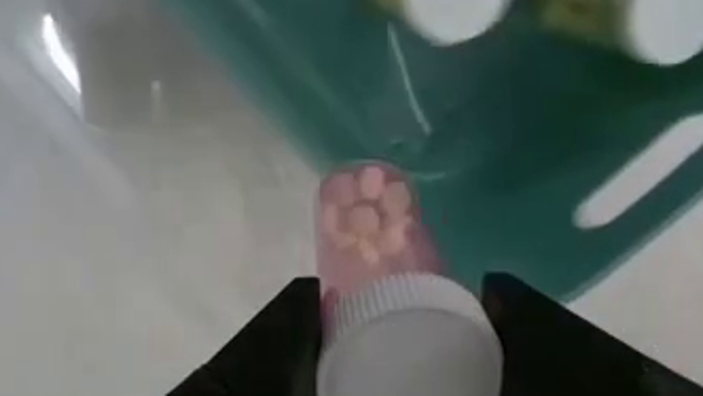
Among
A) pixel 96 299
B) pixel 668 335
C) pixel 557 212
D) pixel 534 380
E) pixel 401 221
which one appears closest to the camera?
pixel 534 380

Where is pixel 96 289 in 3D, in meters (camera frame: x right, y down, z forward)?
(-0.084, 0.030, 0.228)

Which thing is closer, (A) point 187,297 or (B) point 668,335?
(A) point 187,297

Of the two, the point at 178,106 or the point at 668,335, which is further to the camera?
the point at 668,335

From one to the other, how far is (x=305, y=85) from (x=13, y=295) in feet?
0.381

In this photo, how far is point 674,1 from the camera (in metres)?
0.166

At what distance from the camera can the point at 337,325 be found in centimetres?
9.1

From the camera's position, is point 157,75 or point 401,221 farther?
point 157,75

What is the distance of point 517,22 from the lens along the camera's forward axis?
226 mm

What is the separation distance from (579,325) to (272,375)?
0.040 m

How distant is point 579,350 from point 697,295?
0.233m

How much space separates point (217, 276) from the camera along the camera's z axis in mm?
236

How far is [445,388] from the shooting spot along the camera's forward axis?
92 mm

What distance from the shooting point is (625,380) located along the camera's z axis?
73mm

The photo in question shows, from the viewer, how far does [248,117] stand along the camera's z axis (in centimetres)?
22.1

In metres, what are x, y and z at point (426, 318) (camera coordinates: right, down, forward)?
(0.009, 0.015, 0.088)

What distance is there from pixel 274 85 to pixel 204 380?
0.501ft

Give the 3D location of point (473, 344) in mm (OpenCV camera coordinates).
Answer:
(16, 19, 90)

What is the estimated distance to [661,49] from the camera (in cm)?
16.9

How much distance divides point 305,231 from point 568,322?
155mm

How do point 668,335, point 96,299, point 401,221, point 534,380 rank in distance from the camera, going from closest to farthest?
point 534,380, point 401,221, point 96,299, point 668,335

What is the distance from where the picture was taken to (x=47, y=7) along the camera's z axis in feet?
0.653

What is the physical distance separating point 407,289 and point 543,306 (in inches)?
0.76
